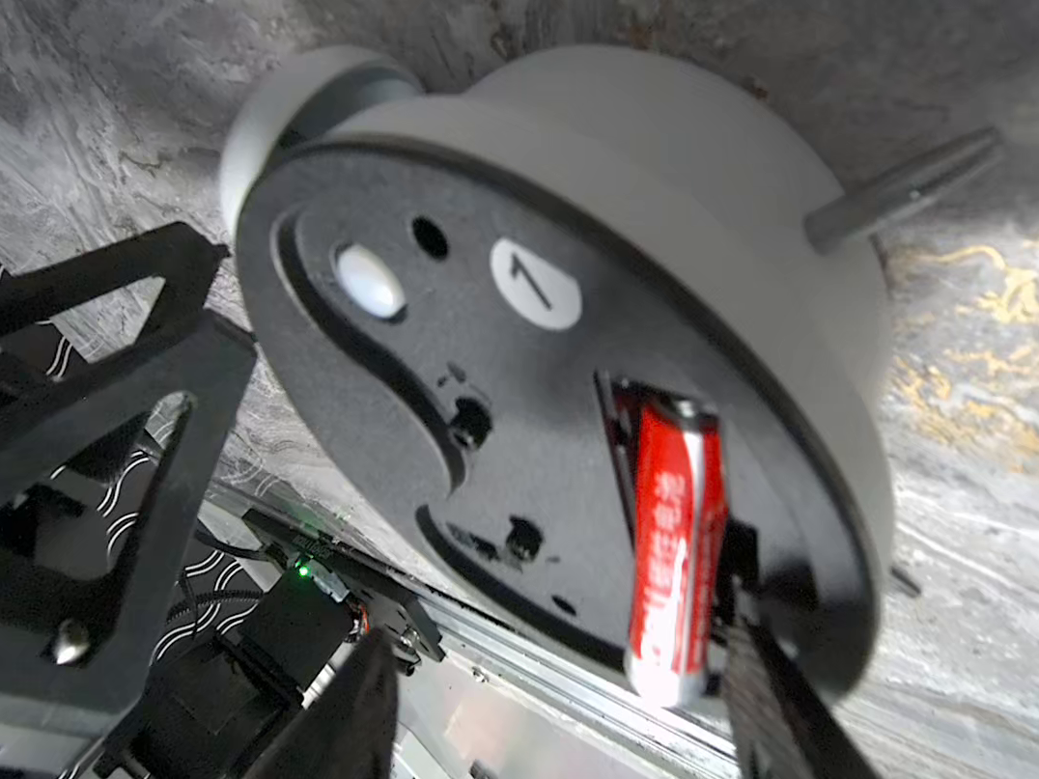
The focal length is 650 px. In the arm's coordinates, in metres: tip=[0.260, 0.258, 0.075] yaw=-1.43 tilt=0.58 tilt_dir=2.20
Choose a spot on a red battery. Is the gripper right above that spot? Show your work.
Red battery: pixel (668, 535)
Spot straight below the gripper: (620, 581)
Gap right in the picture ≈ 0.005 m
Gap up in the picture ≈ 0.015 m
Picture right, in the arm's axes = (cos(yaw), sin(yaw)) = (cos(-1.43), sin(-1.43)) = (0.140, -0.990)
Picture up, in the arm's axes = (-sin(yaw), cos(yaw)) = (0.990, 0.140)
Move = gap right × picture right + gap up × picture up = 0.005 × (0.140, -0.990) + 0.015 × (0.990, 0.140) = (0.016, -0.003) m
Goal = tip + move = (0.260, 0.258) + (0.016, -0.003) = (0.276, 0.255) m
Distance to move = √(0.016² + (-0.003)²) = 0.016 m
Lined up (within 0.02 m)? 0.016 < 0.02, so yes
